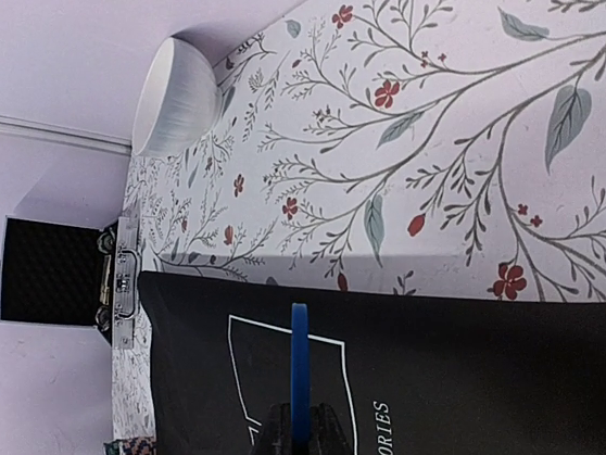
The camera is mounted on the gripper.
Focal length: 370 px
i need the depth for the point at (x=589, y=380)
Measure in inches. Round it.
Approx. 3 in.
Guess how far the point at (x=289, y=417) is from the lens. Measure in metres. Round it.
Approx. 0.08 m.
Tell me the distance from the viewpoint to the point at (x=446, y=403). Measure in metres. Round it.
Approx. 0.12 m.
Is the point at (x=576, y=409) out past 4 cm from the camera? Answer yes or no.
Yes.
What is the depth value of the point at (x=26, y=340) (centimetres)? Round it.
Approx. 60 cm.
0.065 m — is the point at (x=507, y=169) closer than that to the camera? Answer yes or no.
No.
